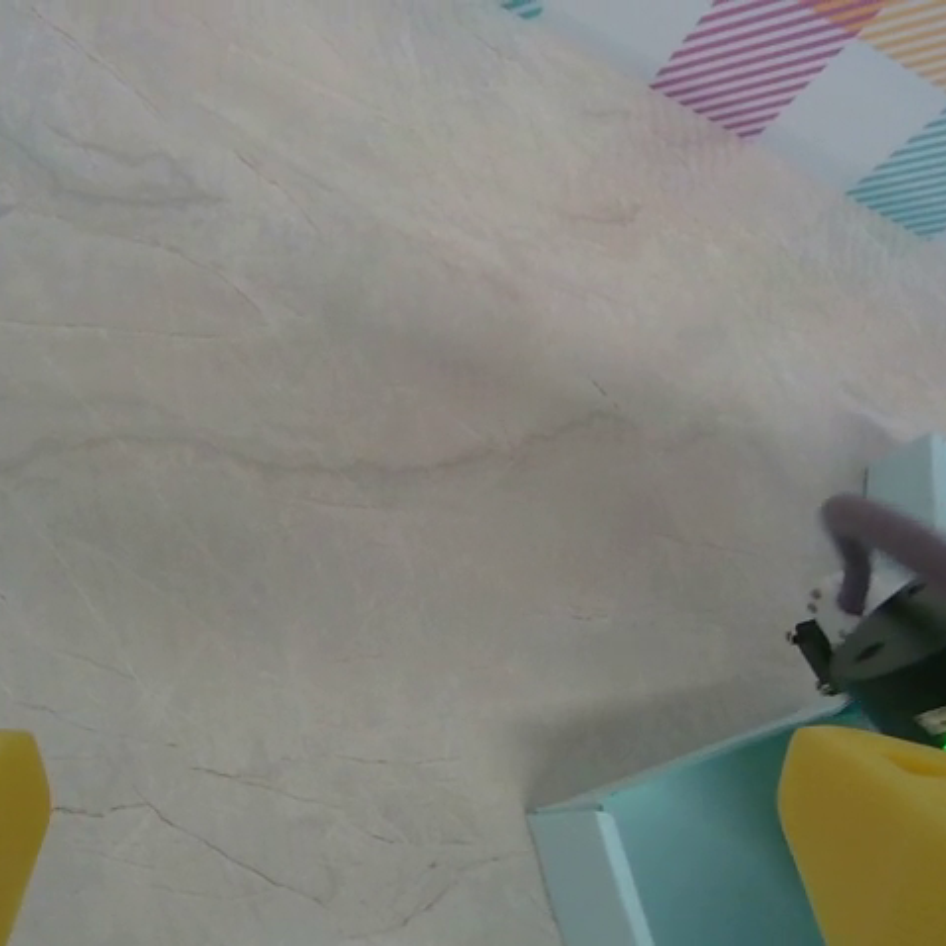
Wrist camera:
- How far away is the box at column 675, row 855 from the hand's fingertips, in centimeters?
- 22.5 cm
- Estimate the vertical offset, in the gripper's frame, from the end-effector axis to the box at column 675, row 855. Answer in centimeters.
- 16.7 cm down
